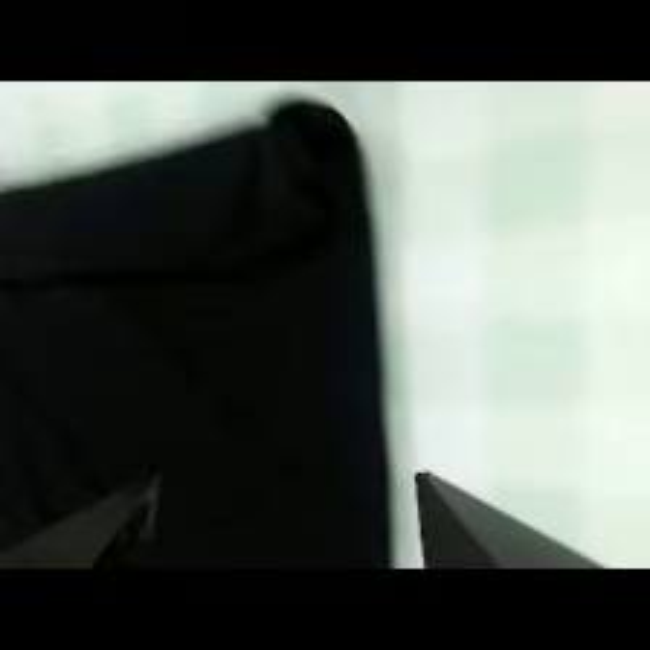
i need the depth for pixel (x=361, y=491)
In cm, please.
34.5cm
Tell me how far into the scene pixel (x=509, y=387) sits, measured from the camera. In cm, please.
29.3cm
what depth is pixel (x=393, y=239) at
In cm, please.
31.1cm
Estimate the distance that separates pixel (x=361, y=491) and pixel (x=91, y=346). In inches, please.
7.5in
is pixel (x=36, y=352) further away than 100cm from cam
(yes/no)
no
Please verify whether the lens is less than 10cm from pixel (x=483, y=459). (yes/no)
no
